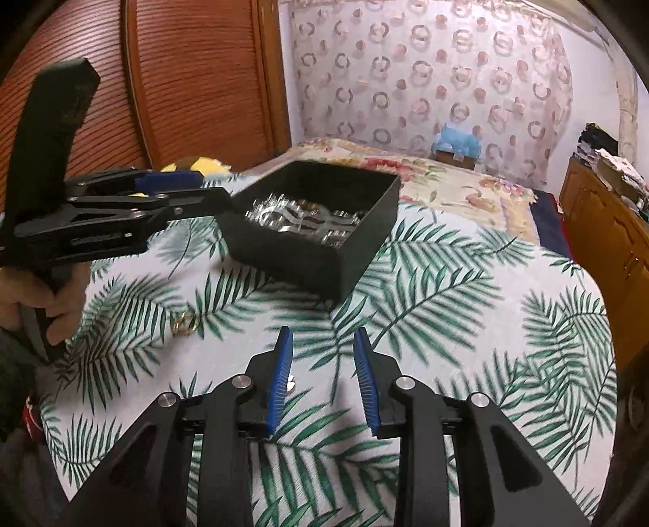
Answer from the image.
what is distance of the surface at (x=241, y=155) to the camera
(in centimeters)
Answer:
111.5 centimeters
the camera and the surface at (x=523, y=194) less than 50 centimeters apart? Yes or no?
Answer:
No
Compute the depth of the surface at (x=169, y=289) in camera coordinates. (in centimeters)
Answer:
21.5 centimeters
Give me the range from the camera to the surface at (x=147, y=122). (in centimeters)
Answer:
60.9 centimeters
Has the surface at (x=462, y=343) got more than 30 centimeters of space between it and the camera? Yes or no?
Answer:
No
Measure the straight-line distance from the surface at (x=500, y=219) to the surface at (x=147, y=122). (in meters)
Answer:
1.362 meters
